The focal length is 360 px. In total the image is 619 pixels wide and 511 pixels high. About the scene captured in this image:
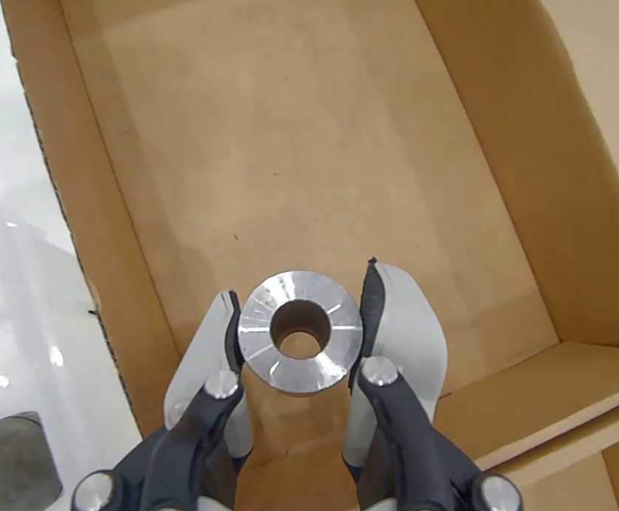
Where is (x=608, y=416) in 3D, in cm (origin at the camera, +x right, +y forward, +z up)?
(11.8, 12.6, -6.3)

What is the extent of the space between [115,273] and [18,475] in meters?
0.091

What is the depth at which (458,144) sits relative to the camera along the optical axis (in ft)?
0.678

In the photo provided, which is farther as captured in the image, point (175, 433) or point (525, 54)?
point (525, 54)

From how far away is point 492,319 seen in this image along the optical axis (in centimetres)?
19.1

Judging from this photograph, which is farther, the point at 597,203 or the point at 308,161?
the point at 308,161

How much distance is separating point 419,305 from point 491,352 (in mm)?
115

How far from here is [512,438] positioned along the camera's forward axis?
0.403 feet

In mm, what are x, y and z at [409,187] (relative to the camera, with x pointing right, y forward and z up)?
(55, 202, 38)

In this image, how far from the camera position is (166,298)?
0.613 ft

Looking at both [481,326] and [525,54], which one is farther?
[481,326]

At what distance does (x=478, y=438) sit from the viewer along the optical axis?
13.1cm

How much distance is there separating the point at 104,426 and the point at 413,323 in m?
0.171

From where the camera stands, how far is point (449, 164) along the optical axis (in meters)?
0.205

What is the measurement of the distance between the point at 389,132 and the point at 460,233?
0.228 feet

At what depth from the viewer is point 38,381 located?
178 mm

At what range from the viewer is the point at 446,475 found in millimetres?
64
